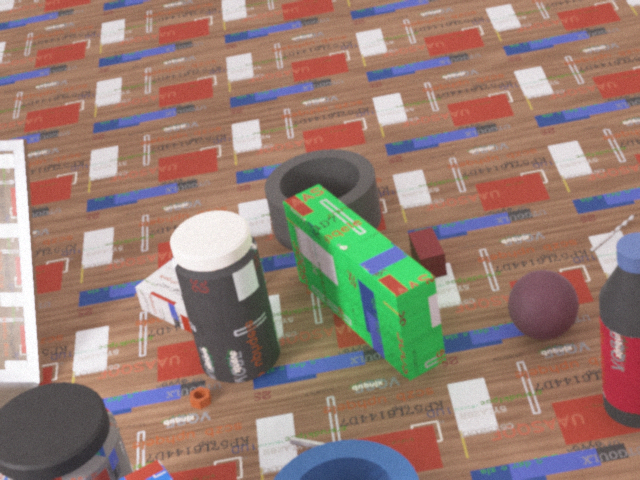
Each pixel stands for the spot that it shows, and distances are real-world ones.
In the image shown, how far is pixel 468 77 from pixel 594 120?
0.17 meters

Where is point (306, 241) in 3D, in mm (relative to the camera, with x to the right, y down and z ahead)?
(-12, 1, 1138)

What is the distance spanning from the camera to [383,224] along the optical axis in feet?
4.09

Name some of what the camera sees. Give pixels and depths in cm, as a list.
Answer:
- box (366,281): 105.6 cm
- nut (202,395): 109.2 cm

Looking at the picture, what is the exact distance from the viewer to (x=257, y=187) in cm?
133.3

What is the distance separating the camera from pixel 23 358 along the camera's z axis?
1125 mm

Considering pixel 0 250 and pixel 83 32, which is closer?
pixel 0 250

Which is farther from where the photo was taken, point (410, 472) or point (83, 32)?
point (83, 32)

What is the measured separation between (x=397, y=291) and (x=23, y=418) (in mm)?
304

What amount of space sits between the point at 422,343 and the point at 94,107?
62.0cm

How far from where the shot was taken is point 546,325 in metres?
1.05

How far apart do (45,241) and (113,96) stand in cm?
27.7

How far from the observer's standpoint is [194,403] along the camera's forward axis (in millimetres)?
1081

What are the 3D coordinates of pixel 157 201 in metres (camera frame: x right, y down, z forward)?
(-0.164, -0.039, 1.341)

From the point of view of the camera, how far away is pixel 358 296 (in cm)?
108.6

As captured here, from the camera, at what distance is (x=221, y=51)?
1581 millimetres

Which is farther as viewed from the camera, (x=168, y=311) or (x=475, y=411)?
(x=168, y=311)

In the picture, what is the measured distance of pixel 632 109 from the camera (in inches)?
52.71
